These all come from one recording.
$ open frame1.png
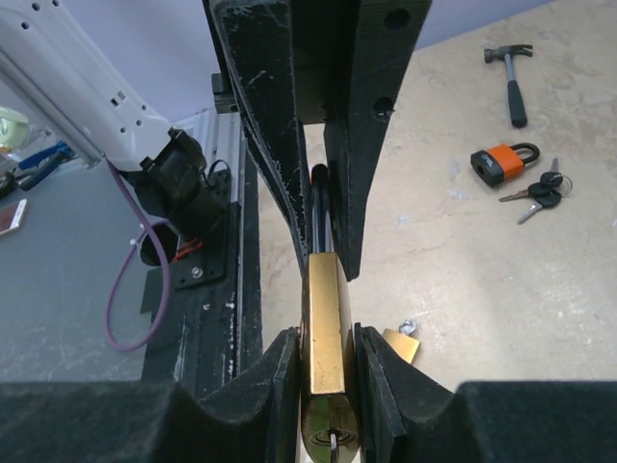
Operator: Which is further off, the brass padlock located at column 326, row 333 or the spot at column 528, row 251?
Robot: spot at column 528, row 251
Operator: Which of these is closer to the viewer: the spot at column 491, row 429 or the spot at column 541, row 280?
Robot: spot at column 491, row 429
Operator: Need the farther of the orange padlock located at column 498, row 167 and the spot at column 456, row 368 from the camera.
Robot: orange padlock located at column 498, row 167
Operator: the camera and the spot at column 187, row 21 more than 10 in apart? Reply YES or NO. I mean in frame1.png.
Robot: YES
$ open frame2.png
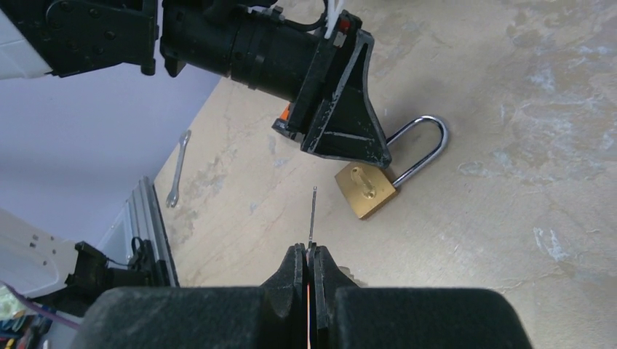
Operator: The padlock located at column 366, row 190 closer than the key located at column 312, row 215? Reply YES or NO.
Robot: YES
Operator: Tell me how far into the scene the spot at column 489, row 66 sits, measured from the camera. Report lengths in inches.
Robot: 11.1
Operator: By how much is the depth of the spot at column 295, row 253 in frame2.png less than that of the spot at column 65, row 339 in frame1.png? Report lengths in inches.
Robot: 16.9
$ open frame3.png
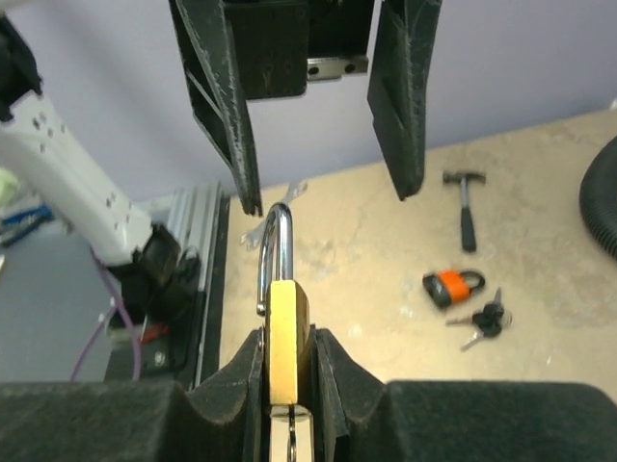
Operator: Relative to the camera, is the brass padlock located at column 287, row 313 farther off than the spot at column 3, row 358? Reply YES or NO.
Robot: NO
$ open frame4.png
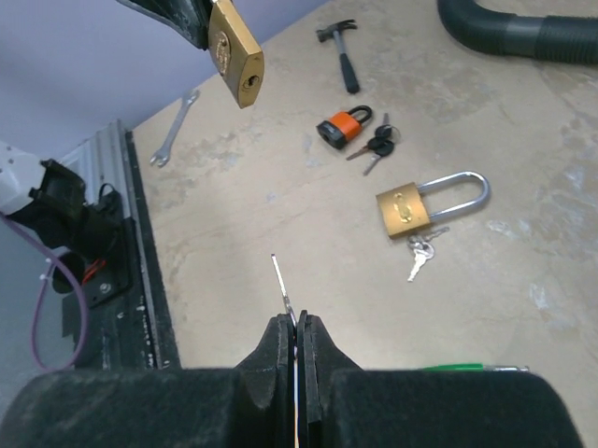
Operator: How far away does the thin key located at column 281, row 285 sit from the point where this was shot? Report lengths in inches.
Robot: 18.2
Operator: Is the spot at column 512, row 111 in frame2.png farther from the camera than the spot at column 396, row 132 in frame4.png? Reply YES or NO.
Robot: NO
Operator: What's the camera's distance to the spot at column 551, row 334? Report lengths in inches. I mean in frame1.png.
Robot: 13.8
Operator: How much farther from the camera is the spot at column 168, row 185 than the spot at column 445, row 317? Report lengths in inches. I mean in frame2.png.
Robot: 23.7
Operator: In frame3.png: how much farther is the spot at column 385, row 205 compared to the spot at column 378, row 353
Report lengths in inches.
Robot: 7.2
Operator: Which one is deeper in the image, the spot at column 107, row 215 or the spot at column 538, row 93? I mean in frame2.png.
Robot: spot at column 107, row 215
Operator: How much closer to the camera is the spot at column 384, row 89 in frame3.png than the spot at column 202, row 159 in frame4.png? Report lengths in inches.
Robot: 17.7
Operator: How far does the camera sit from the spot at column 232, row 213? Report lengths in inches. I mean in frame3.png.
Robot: 29.9
